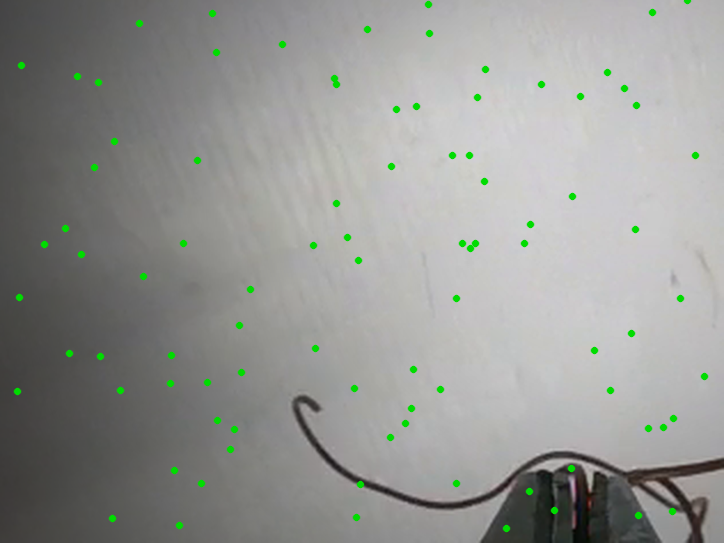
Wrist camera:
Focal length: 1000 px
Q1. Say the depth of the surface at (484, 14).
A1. 34 cm.

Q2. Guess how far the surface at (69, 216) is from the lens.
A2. 30 cm.

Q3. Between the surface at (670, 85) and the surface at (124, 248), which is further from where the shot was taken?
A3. The surface at (670, 85).

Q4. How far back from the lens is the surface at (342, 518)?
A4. 34 cm.

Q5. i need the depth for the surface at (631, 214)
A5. 36 cm.

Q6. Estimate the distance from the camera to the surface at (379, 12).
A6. 33 cm.

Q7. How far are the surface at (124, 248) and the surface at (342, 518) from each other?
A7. 11 cm.

